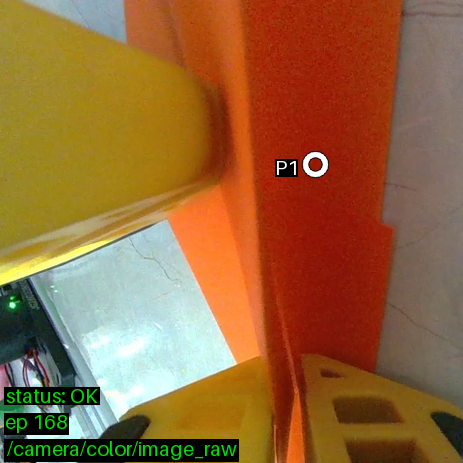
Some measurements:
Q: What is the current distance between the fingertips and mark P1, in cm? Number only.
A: 5.2
